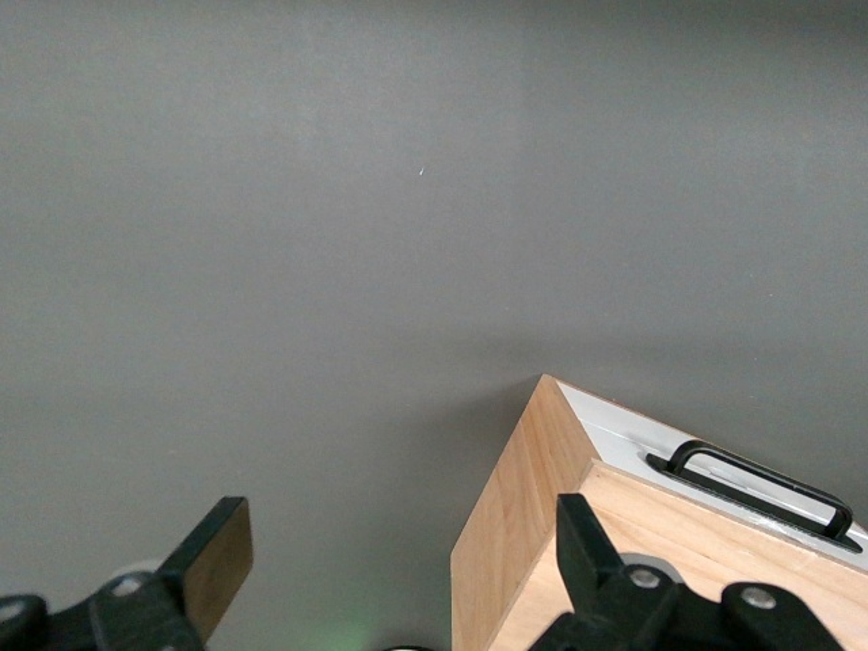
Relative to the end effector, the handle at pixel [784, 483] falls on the right.
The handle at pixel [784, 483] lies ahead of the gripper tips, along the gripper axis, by 26.9 centimeters.
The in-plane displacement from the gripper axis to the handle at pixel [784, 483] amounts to 30.2 centimeters to the right and 9.0 centimeters down.
